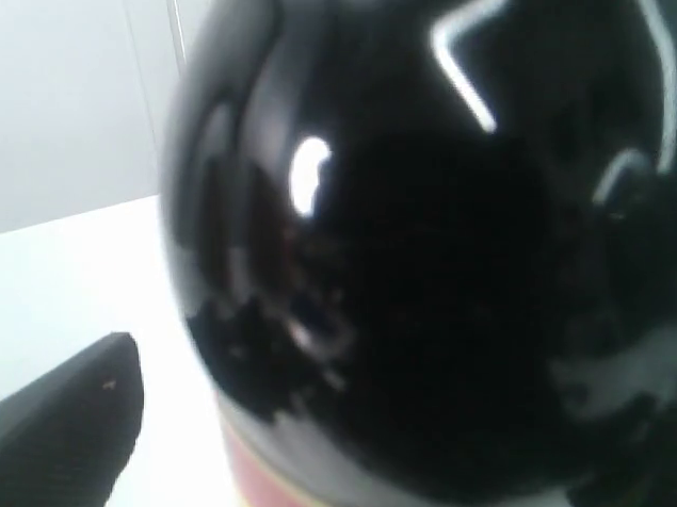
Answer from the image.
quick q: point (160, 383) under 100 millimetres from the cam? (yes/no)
No
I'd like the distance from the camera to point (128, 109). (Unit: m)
0.745
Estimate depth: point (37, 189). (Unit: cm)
74.0
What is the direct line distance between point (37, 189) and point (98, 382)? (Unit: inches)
29.6
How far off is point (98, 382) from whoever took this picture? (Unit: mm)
100
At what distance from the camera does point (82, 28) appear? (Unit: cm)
66.5
